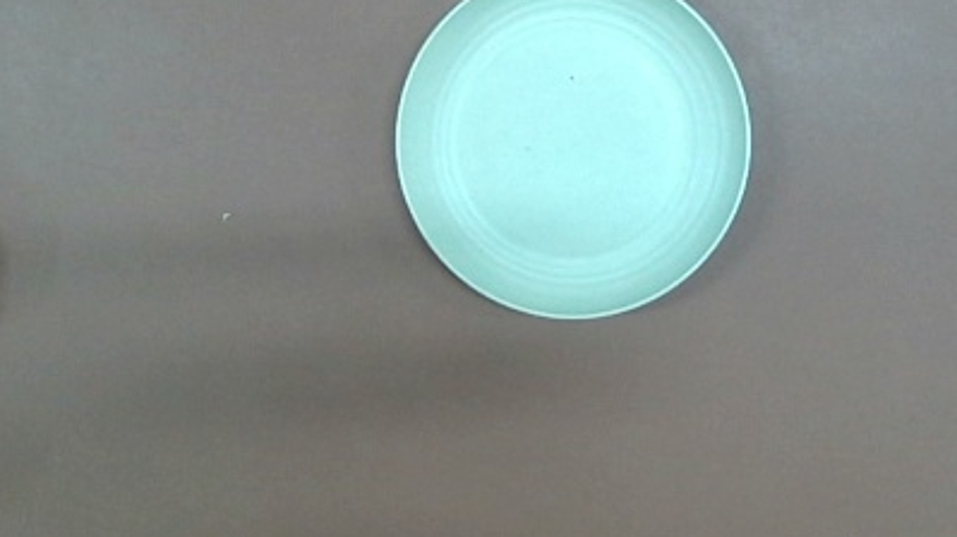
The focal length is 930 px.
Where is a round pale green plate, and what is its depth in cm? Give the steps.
Pixel: (574, 137)
Endpoints: (396, 141), (749, 141)
Size in pixels = 749 - 396 = 353 px
True size: about 22.5 cm
Distance from the camera = focal length * true size / size in pixels = 930 * 22.5 / 353 = 59.3 cm
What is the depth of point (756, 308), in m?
0.622
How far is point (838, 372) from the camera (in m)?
0.626
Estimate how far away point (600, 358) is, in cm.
62.8
